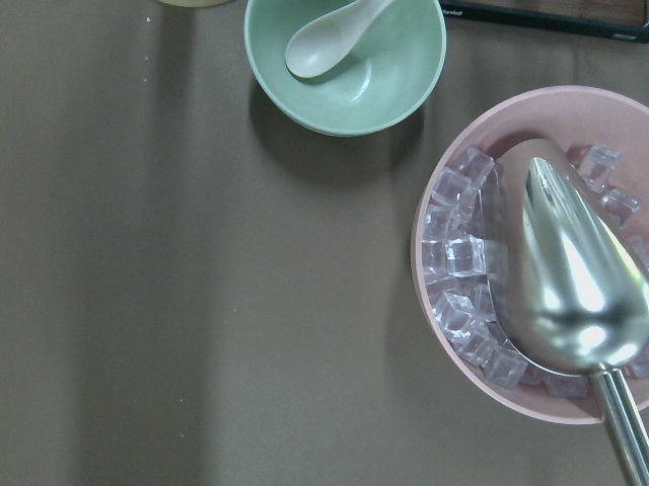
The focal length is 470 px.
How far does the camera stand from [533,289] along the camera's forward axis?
0.28m

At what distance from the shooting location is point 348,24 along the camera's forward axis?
333 millimetres

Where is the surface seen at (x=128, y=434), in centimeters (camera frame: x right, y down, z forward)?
(-14.2, 13.9, 33.6)

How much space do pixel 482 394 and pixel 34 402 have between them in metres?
0.33

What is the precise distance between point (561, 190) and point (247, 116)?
22.4 cm

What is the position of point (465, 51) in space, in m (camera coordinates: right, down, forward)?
(0.112, -0.153, 0.376)

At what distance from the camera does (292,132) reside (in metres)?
0.36

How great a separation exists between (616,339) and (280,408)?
0.738 ft

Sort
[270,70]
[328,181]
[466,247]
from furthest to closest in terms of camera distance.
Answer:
1. [328,181]
2. [270,70]
3. [466,247]

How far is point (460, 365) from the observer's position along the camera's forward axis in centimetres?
26.6

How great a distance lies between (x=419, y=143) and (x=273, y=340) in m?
0.19

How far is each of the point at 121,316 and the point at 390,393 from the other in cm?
20.8

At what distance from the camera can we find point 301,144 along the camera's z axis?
1.178ft

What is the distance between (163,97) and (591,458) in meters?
0.43

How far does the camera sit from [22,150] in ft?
1.12

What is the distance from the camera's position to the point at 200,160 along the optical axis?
35.2 cm

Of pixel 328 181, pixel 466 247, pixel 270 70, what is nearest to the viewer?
pixel 466 247

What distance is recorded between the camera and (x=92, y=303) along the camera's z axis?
0.34m

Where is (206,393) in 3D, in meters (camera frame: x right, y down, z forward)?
(-0.087, 0.111, 0.343)

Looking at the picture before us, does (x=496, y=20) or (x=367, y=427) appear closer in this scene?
(x=367, y=427)

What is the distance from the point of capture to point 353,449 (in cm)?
35.1

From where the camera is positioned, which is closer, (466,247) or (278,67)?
(466,247)

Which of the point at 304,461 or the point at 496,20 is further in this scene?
the point at 496,20
